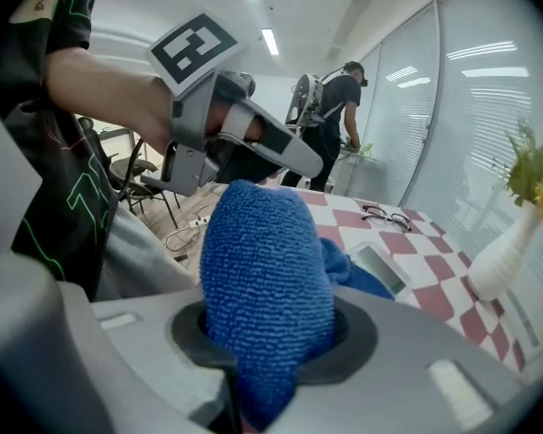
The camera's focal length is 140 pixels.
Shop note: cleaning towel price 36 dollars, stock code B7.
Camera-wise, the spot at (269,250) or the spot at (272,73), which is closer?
the spot at (269,250)
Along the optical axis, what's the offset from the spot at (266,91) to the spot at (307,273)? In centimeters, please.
-305.0 cm
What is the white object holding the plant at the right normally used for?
Holding flowers or plants
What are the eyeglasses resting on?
The checkered tabletop
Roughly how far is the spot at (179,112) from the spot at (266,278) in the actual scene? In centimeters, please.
12.7 cm
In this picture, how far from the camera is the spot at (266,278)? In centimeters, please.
6.2 cm
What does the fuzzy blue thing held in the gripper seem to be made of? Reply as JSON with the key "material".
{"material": "terry or microfiber fabric"}
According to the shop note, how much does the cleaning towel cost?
The cleaning towel costs 36 dollars.
